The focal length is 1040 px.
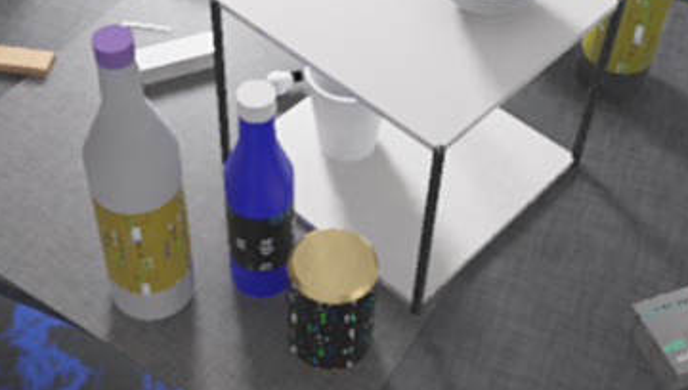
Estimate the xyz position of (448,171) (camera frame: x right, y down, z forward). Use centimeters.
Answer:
(10.4, -2.4, 104.5)

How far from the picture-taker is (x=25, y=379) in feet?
5.984

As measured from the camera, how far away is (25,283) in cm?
95.1

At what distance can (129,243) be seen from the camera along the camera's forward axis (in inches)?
33.33

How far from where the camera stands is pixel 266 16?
0.874 meters

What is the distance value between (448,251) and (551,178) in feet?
0.469

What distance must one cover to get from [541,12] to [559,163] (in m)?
0.214

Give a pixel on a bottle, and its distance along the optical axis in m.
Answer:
(136, 188), 0.794 m

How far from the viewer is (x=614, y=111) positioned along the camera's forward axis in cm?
112.0

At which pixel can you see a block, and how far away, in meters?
[174, 58], 1.115 meters

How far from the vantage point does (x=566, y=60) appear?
117.0 cm

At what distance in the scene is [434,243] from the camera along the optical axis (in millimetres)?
987

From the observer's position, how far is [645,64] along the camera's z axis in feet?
3.605

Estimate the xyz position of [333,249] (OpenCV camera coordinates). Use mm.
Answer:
(-9, 44, 851)

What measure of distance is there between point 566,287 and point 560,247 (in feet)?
0.150
